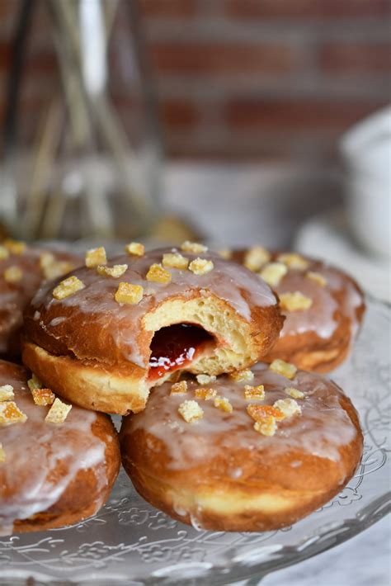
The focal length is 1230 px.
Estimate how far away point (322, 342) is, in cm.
47.6
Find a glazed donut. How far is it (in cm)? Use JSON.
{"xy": [147, 324], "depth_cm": 41.5}
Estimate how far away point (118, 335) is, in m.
0.41
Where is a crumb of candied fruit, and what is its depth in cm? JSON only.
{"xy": [264, 412], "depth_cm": 40.4}
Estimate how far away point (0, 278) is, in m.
0.48
